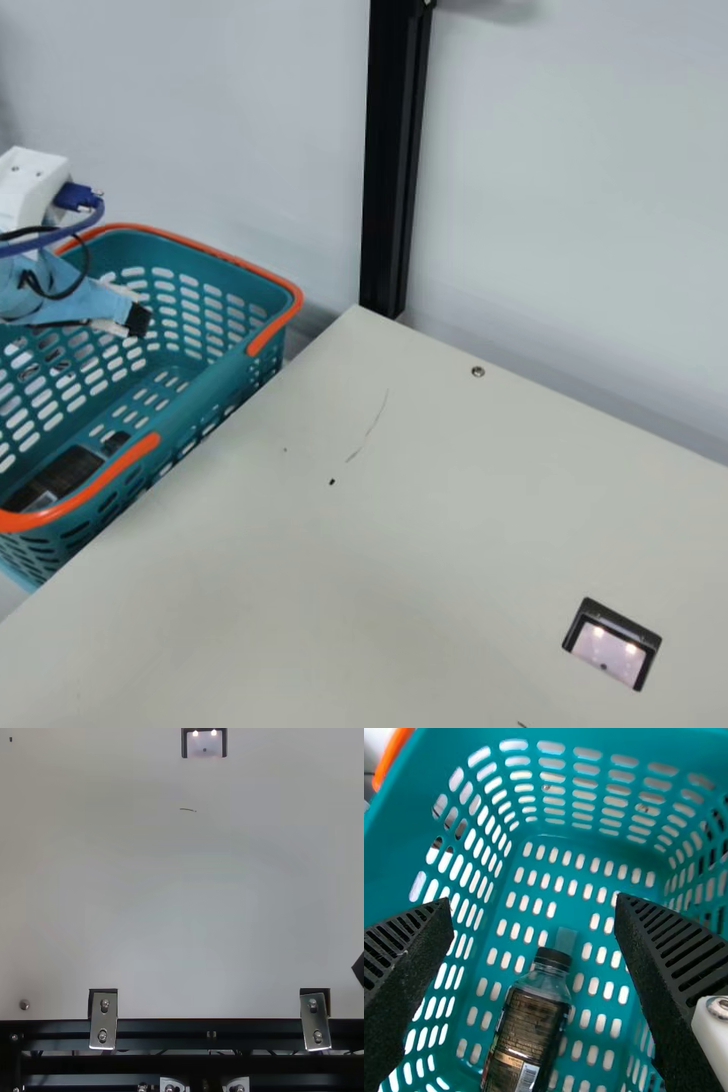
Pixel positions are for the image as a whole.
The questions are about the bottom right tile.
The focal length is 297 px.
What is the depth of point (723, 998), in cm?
6.9
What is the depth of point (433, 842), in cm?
24.4
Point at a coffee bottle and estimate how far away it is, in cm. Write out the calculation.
Location: (528, 1027)
Edges: (500, 1015), (563, 1033)
Apparent span = √((563 - 500)² + (1033 - 1015)²) = 66 px
Actual span ≈ 6.4 cm
Distance from the camera = focal length · actual span / apparent span = 297 · 6.4 / 66 = 28.8 cm
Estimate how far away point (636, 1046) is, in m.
0.308
